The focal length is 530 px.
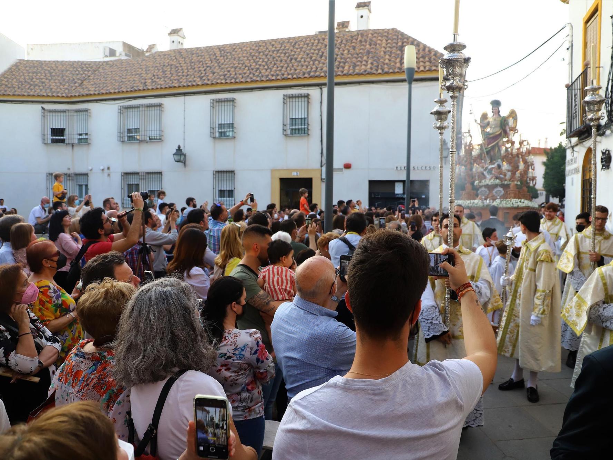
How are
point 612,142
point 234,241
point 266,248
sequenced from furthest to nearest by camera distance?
point 612,142
point 234,241
point 266,248

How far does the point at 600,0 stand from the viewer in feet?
36.5

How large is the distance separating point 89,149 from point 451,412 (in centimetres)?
2468

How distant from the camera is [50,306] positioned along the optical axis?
3.81 metres

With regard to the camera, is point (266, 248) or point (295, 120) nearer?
point (266, 248)

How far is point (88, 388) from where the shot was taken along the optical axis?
2.57 metres

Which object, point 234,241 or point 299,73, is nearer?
point 234,241

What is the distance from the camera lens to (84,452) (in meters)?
1.22

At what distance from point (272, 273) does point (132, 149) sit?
20.2 meters

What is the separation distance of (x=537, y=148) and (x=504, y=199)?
49803 millimetres

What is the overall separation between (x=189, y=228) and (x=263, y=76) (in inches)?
659

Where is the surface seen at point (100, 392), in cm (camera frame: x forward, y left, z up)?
(255, 99, -78)

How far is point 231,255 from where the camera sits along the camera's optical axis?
215 inches

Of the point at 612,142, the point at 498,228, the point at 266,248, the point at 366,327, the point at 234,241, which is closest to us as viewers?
the point at 366,327

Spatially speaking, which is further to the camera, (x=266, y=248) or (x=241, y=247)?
(x=241, y=247)

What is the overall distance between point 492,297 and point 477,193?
51.2 ft

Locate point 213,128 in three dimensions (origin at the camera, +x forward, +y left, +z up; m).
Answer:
(21.44, 3.72, 4.06)

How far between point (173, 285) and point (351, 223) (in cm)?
414

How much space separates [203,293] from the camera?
15.9ft

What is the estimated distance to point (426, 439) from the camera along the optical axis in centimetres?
152

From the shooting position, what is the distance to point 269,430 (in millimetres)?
3615

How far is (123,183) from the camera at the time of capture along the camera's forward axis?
910 inches

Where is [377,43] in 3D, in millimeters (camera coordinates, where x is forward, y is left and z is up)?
(20501, -2720, 7155)
